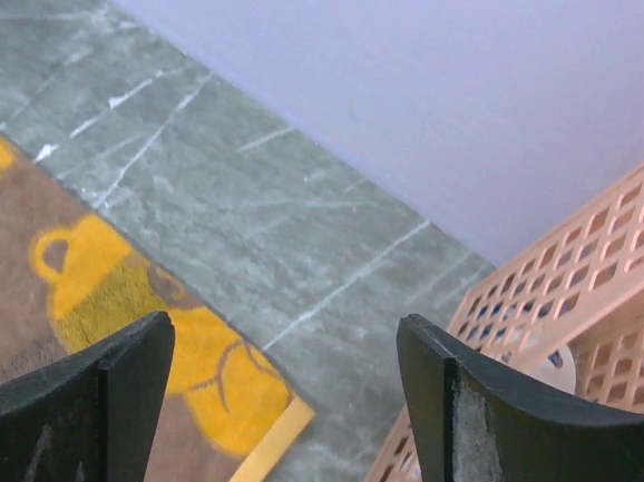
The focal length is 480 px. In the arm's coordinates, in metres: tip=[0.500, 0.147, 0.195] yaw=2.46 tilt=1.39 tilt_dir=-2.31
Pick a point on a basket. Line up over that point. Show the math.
Basket: at (636, 288)
Where the gripper would land: (218, 433)
Gap right in the image ≈ 0.141 m
Gap up in the image ≈ 0.028 m
Image right, in the arm's axes = (cos(yaw), sin(yaw)) = (cos(2.46), sin(2.46)) = (-0.777, 0.630)
Image up, in the arm's axes = (-sin(yaw), cos(yaw)) = (-0.630, -0.777)
Move = gap right × image right + gap up × image up = 0.141 × (-0.777, 0.630) + 0.028 × (-0.630, -0.777) = (-0.127, 0.067) m
Target = tip + move = (0.500, 0.147) + (-0.127, 0.067) = (0.373, 0.214) m
Distance to move = √((-0.127)² + 0.067²) = 0.144 m
Lined up to begin with (within 0.02 m)? 0.144 ≥ 0.02, so no
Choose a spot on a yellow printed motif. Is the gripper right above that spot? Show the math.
Yellow printed motif: at (233, 390)
Where the gripper would land: (218, 433)
Gap right in the image ≈ 0.007 m
Gap up in the image ≈ 0.028 m
Image right, in the arm's axes = (cos(yaw), sin(yaw)) = (cos(2.46), sin(2.46)) = (-0.777, 0.630)
Image up, in the arm's axes = (-sin(yaw), cos(yaw)) = (-0.630, -0.777)
Move = gap right × image right + gap up × image up = 0.007 × (-0.777, 0.630) + 0.028 × (-0.630, -0.777) = (-0.023, -0.017) m
Target = tip + move = (0.500, 0.147) + (-0.023, -0.017) = (0.477, 0.130) m
Distance to move = √((-0.023)² + (-0.017)²) = 0.029 m
Lined up (within 0.02 m)? 0.029 ≥ 0.02, so no
